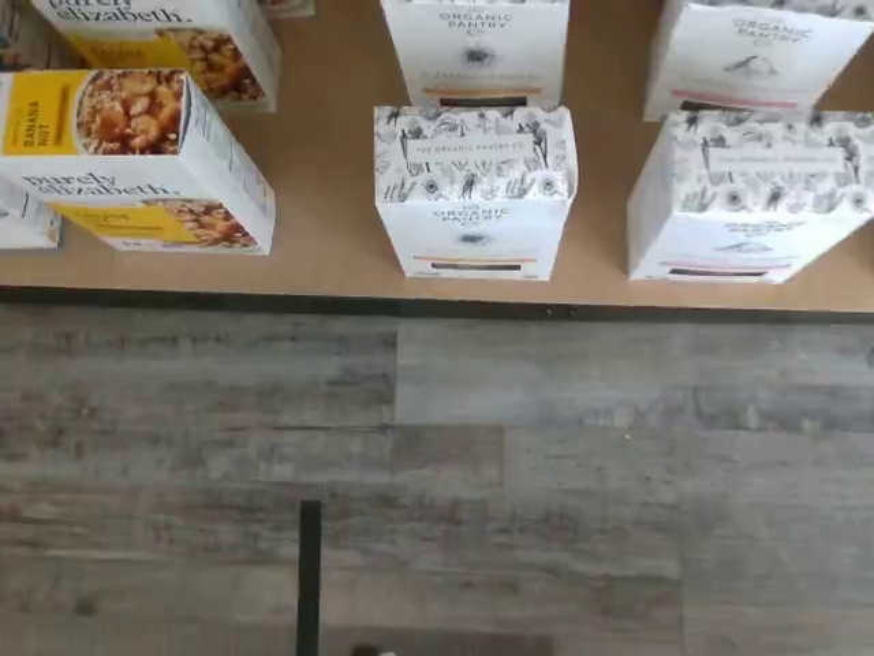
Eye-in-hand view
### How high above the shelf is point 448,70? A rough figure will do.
4 inches

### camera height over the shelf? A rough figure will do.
26 inches

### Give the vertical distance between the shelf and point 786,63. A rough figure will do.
5 inches

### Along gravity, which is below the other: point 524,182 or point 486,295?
point 486,295

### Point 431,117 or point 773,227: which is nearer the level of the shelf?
point 773,227

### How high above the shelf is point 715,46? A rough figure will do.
5 inches

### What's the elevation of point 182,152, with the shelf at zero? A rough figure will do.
8 inches

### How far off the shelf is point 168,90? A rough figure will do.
8 inches

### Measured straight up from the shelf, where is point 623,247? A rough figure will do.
0 inches

